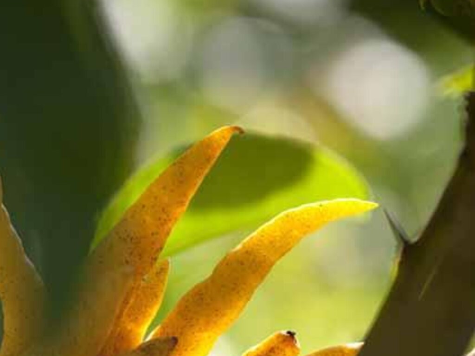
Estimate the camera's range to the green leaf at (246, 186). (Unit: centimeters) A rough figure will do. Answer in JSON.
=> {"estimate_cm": 82}
